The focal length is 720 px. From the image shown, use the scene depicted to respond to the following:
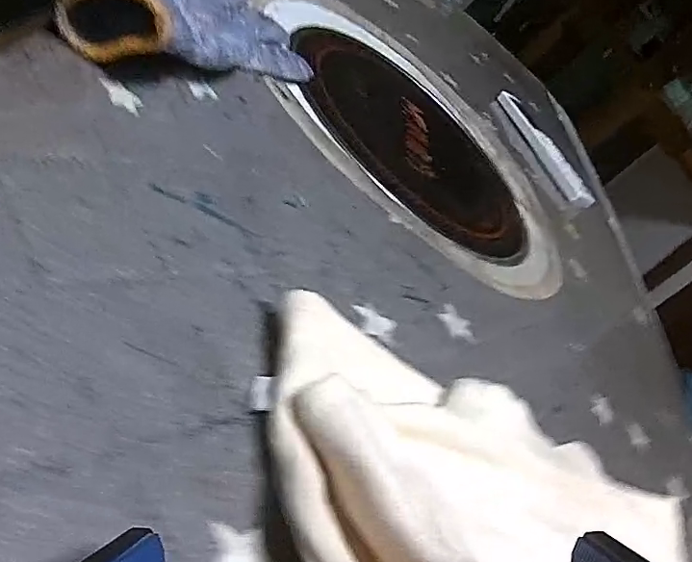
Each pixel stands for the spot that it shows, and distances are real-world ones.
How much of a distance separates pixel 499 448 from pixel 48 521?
0.182 m

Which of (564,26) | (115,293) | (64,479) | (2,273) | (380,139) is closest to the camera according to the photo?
(64,479)

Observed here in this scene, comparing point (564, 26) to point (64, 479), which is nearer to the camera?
point (64, 479)

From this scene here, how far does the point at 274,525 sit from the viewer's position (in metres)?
0.207

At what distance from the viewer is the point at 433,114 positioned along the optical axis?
59.5 centimetres

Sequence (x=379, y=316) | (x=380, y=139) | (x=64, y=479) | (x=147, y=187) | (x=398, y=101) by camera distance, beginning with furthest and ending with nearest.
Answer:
(x=398, y=101) → (x=380, y=139) → (x=379, y=316) → (x=147, y=187) → (x=64, y=479)

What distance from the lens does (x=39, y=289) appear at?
7.97 inches

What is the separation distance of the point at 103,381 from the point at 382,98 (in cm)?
38.6

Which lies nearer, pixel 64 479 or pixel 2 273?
pixel 64 479

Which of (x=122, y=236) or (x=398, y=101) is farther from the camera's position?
(x=398, y=101)

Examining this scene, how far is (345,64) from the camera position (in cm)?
52.4

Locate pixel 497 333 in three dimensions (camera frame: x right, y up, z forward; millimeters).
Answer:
(85, -29, 398)

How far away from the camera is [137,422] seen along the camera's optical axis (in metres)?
0.197

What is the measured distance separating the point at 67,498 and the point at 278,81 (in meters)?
0.306

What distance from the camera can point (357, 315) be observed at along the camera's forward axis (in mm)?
311

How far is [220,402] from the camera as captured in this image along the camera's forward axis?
22.4cm

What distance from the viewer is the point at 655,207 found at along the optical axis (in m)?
2.829

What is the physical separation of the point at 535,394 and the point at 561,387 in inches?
1.52

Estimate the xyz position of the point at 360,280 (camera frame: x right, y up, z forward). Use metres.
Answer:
(0.007, 0.000, 0.331)

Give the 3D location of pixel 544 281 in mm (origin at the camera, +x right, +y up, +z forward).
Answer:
(146, 1, 514)

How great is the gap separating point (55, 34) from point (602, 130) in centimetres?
214.2

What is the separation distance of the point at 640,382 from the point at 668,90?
2609 millimetres

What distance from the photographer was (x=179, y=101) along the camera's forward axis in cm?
32.3
